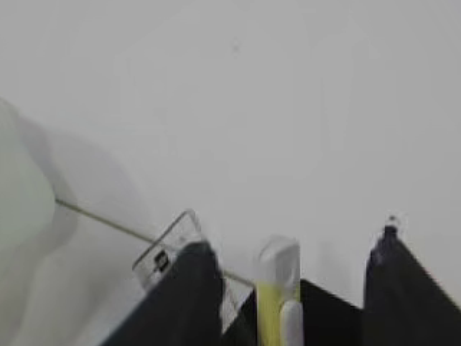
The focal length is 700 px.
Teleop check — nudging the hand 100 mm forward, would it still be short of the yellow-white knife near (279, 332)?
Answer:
Nope
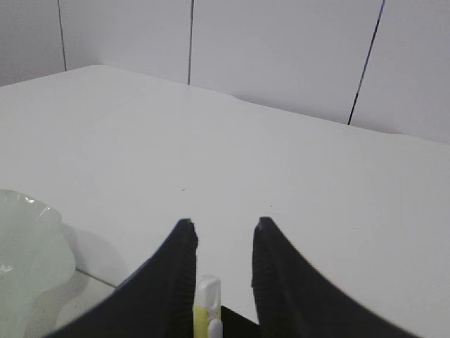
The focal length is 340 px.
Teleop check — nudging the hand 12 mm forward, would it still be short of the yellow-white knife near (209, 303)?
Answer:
Yep
